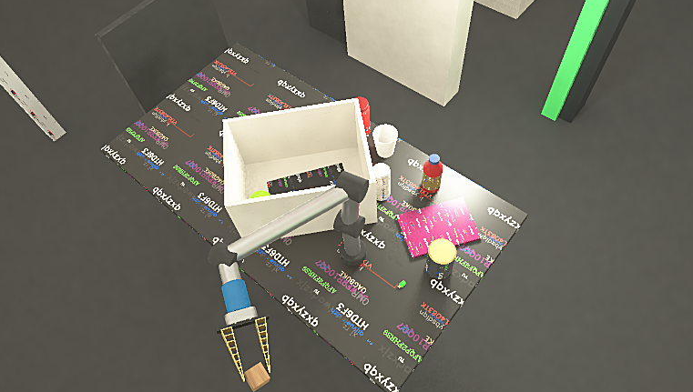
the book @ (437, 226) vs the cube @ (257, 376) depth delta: 0.41 m
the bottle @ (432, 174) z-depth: 1.46 m
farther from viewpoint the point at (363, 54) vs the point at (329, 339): the point at (363, 54)
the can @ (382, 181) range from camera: 1.44 m
